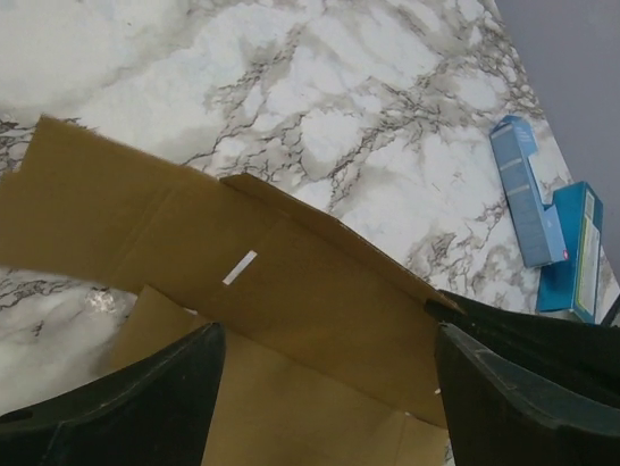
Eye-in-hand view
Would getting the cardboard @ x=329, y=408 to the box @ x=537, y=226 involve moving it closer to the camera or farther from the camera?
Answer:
farther
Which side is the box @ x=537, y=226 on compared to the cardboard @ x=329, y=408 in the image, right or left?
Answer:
right
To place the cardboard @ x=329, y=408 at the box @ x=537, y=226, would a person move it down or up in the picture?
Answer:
up
